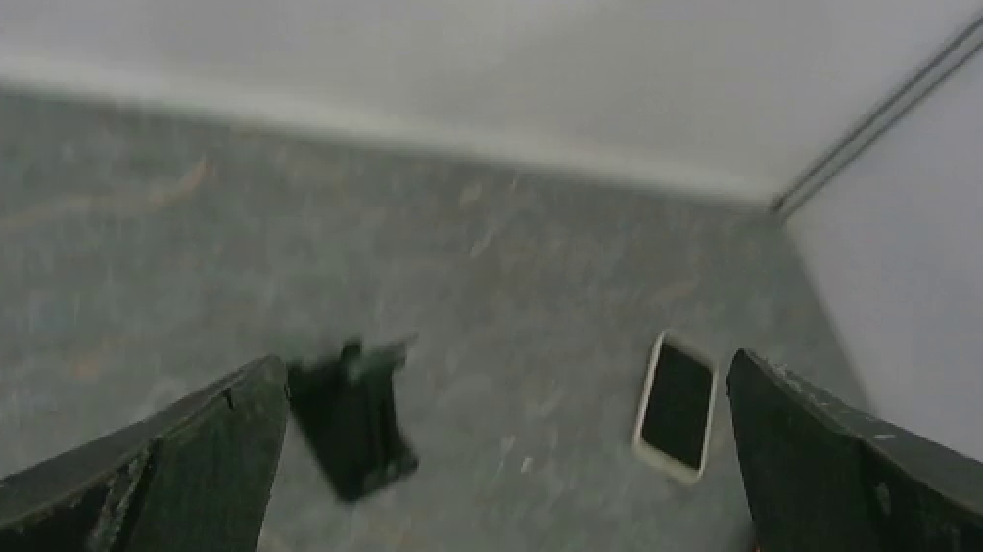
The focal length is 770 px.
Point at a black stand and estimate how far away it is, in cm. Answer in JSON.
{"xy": [333, 421], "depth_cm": 59.1}
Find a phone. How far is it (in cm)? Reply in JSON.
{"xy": [682, 382], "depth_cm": 79.2}
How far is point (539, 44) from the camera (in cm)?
77.9
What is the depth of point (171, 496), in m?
0.099
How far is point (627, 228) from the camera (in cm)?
90.6
